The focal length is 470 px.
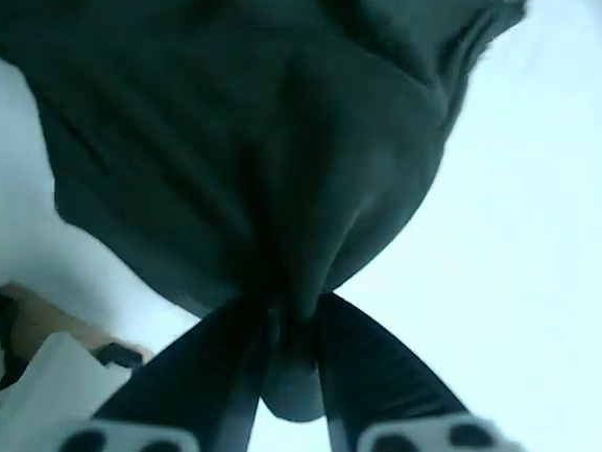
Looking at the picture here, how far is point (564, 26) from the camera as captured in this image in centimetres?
18.5

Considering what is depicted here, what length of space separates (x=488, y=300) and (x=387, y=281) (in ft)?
0.166

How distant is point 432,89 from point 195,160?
0.297 ft

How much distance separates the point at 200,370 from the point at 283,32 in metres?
0.115

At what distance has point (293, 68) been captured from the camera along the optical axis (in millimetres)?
162

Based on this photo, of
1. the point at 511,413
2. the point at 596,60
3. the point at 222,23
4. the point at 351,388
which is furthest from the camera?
the point at 511,413

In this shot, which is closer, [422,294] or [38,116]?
[38,116]

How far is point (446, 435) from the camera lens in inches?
2.96

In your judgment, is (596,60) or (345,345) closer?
(345,345)

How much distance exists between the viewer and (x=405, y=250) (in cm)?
20.3

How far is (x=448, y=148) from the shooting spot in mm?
192

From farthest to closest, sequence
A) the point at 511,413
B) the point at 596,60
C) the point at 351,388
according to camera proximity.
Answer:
the point at 511,413, the point at 596,60, the point at 351,388

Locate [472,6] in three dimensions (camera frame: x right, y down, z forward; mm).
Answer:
(63, -80, 170)

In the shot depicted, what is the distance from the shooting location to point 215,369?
9.8 centimetres

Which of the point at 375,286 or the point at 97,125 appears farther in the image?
the point at 375,286

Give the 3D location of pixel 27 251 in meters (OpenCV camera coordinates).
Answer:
(-0.103, 0.009, 0.183)

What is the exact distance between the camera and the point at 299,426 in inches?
8.81

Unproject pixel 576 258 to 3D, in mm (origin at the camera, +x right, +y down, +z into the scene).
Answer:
(128, 15, 215)

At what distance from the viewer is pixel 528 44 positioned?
0.607 ft

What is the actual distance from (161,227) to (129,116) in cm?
3.9

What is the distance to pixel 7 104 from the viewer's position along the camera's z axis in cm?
16.8

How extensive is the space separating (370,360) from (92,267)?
0.132m

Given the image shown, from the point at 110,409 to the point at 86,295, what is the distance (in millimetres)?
117
